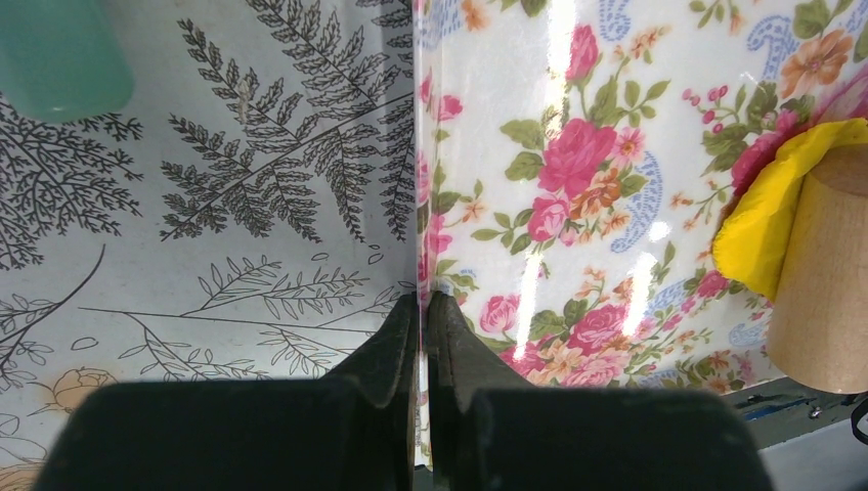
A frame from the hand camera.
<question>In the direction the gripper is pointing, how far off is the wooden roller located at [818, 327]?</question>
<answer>0.8 centimetres</answer>
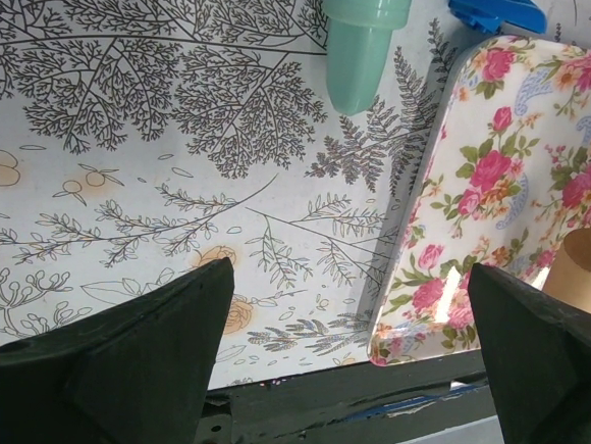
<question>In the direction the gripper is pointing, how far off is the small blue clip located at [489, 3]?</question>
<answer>9.4 centimetres</answer>
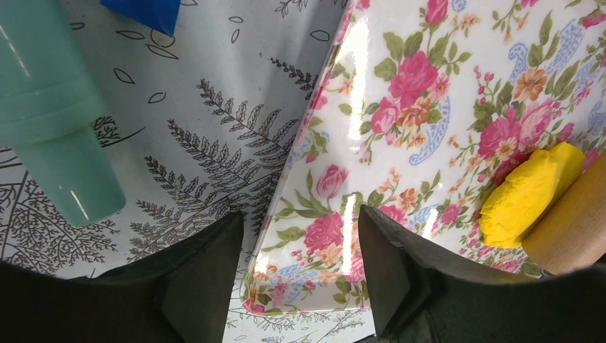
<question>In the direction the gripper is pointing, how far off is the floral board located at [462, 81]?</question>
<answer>5.6 centimetres</answer>
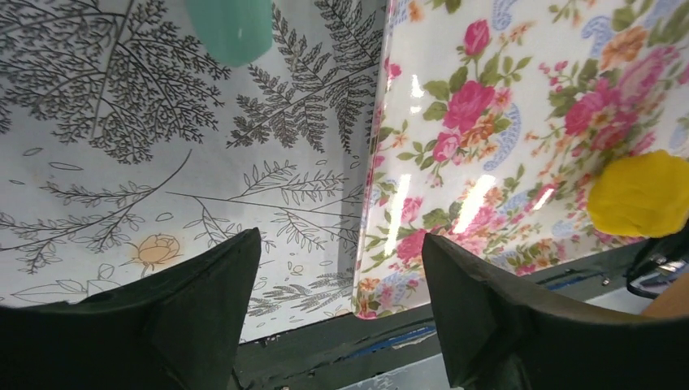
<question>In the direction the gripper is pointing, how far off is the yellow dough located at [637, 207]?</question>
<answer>4.9 centimetres</answer>
